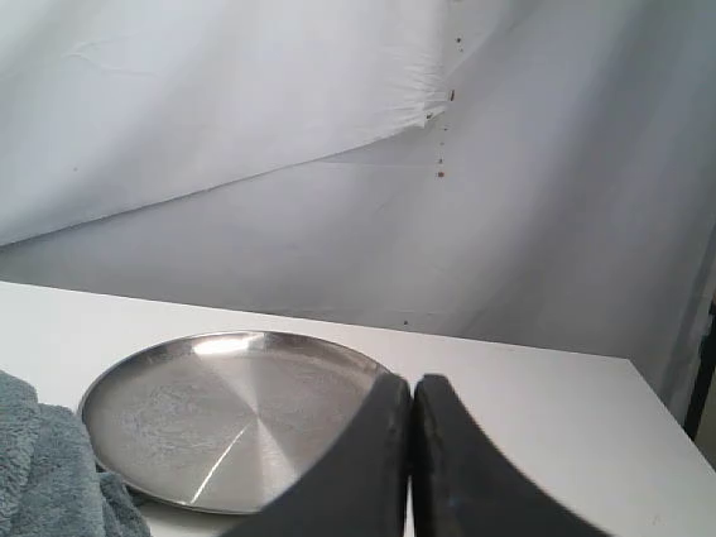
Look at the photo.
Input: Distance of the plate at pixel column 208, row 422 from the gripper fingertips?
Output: Approximately 42.3 cm
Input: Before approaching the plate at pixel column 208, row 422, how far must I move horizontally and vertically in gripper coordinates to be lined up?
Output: 15.4 cm to the left, then 21.1 cm down
